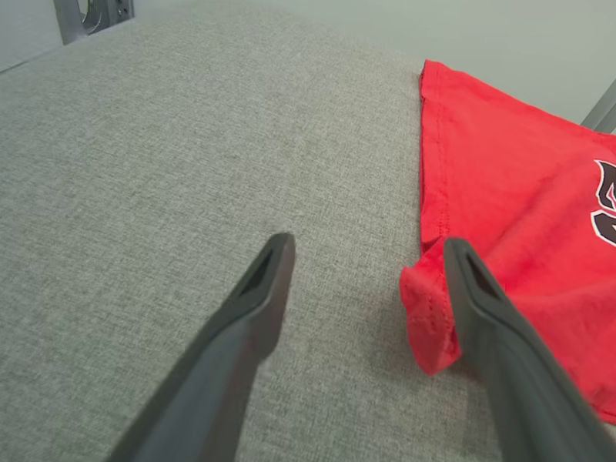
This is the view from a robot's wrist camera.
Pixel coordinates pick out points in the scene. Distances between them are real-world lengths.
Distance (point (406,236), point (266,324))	5 in
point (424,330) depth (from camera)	5 in
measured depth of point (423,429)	5 in
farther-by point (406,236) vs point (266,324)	4 in
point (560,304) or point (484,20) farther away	Point (484,20)
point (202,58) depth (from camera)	11 in
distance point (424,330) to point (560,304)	3 in
